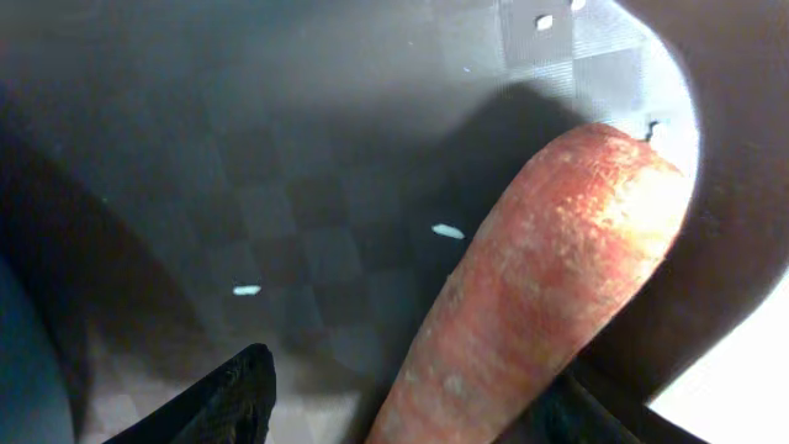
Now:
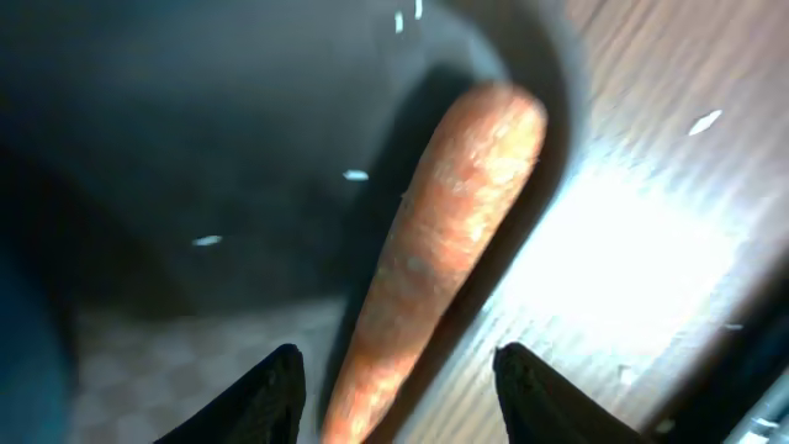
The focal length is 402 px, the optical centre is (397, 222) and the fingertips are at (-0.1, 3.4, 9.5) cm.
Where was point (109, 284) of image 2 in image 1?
[127, 320]
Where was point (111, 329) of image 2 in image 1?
[127, 370]
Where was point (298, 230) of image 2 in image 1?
[362, 291]
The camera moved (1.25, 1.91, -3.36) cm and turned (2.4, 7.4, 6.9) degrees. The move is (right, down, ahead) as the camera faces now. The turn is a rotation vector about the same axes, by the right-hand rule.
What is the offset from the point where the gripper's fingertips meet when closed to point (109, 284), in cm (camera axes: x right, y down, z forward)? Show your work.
In image 1: (127, 320)
Lens distortion: small
Corrected for the turn = (127, 320) rotated by (-2.4, -7.4, -6.9) degrees = (57, 388)
Parallax in y = 388 − 284 = 104 px
Pixels from centre = 388 − 222 = 166 px
Depth = (focal length × move down − pixels from centre × move ahead) / parallax = (402 × 1.91 − 166 × (-3.36)) / 104 = (767.82 − (-557.76)) / 104 = 1325.58 / 104 = 12.7 cm
Right of the camera = (x − centre x) × depth / focal length = (109 − 397) × 12.7 / 402 = -9.1 cm
Down from the camera = (y − centre y) × depth / focal length = (284 − 222) × 12.7 / 402 = 2.0 cm
Offset = (right, down, depth) − fingertips = (-9.1, 2.0, 12.7) − (-0.1, 3.4, 9.5) = (-9.0, -1.4, 3.2) cm
Between the fingers? no
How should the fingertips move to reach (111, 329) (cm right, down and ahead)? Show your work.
In image 1: (127, 370)
Lens distortion: small
Corrected for the turn = (127, 370) rotated by (-2.4, -7.4, -6.9) degrees = (62, 445)
Parallax in y = 445 − 329 = 116 px
Pixels from centre = 445 − 222 = 223 px
Depth = (focal length × move down − pixels from centre × move ahead) / parallax = (402 × 1.91 − 223 × (-3.36)) / 116 = (767.82 − (-749.28)) / 116 = 1517.1 / 116 = 13.1 cm
Right of the camera ≈ -9.5 cm
Down from the camera ≈ 3.5 cm
Offset = (right, down, depth) − fingertips = (-9.5, 3.5, 13.1) − (-0.1, 3.4, 9.5) = (-9.4, 0.1, 3.6) cm
Between the fingers? no
